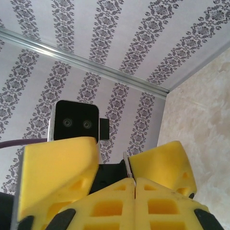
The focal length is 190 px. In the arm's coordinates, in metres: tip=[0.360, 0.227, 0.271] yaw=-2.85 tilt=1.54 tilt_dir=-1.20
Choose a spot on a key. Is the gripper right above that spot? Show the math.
Key: at (128, 165)
Going straight down, the gripper lands at: (135, 188)
Error right in the picture ~ -0.036 m
Error up in the picture ~ 0.050 m
Picture right, in the arm's axes = (cos(yaw), sin(yaw)) = (cos(-2.85), sin(-2.85)) = (-0.958, -0.287)
Picture up, in the arm's axes = (-sin(yaw), cos(yaw)) = (0.287, -0.958)
Move = error right * picture right + error up * picture up = -0.036 * (-0.958, -0.287) + 0.050 * (0.287, -0.958) = (0.049, -0.038) m
Target = tip + move = (0.360, 0.227) + (0.049, -0.038) = (0.409, 0.189) m
Distance to move = sqrt(0.049**2 + (-0.038)**2) = 0.062 m
Lined up (within 0.02 m)? 0.062 >= 0.02, so no
